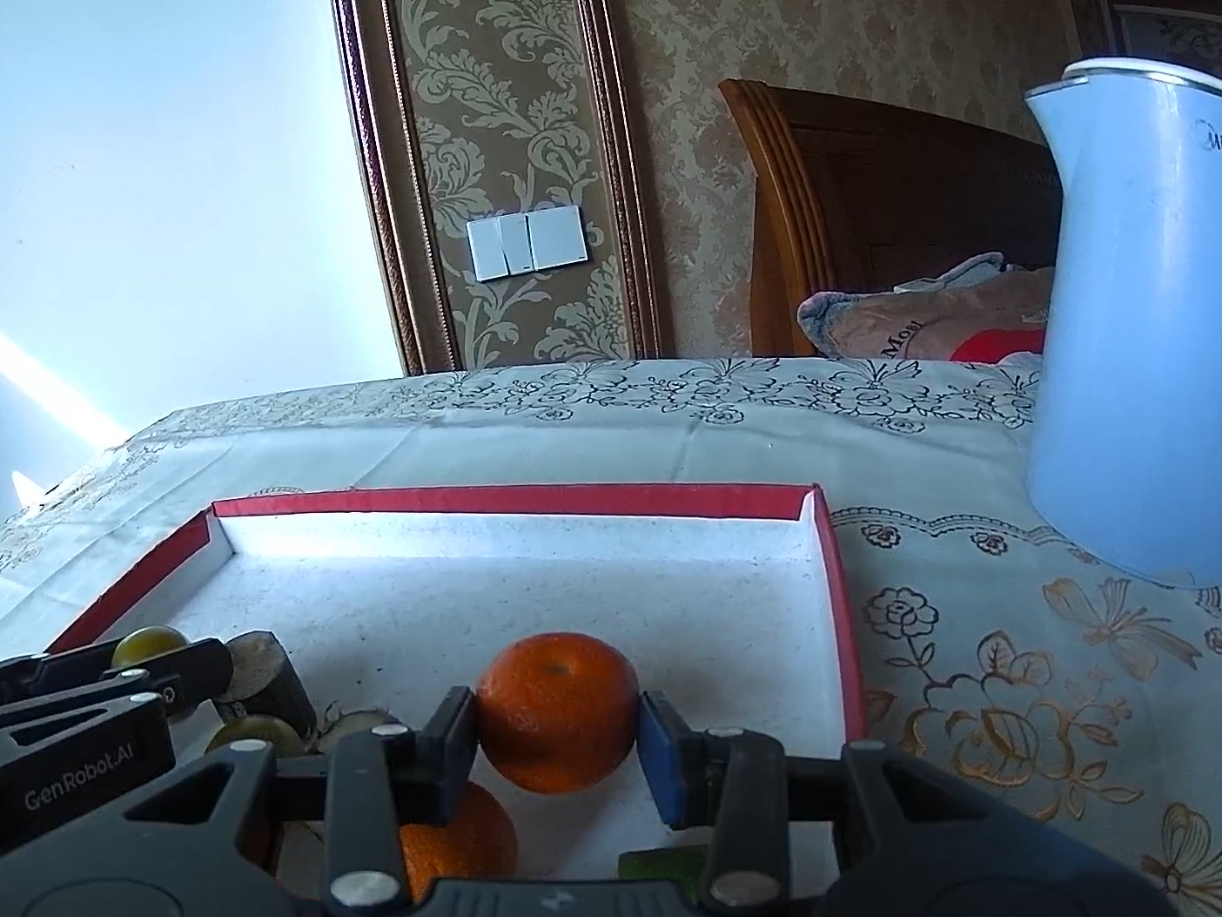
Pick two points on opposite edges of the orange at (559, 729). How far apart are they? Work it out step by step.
Physical span: about 3.6 cm
Opposite edges: (553, 633), (563, 792)
Span in the image = sqrt((563 - 553)^2 + (792 - 633)^2) = 159 px
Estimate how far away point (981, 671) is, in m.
0.188
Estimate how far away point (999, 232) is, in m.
1.178
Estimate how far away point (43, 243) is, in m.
0.643
